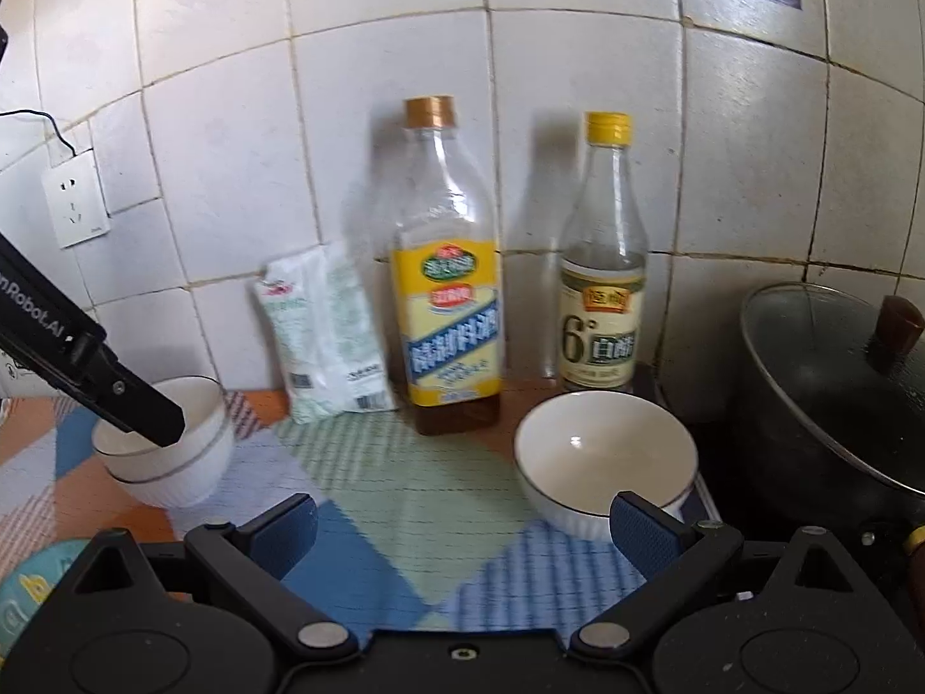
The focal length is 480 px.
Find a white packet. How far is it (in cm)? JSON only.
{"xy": [311, 294], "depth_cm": 37.8}
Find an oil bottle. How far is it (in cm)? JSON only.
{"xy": [446, 269], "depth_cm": 32.0}
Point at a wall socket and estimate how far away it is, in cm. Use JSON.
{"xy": [77, 211], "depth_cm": 34.5}
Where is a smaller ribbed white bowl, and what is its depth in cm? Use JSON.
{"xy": [584, 448], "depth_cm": 33.0}
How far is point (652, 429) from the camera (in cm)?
31.3
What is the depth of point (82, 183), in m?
0.328
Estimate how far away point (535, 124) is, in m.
0.322
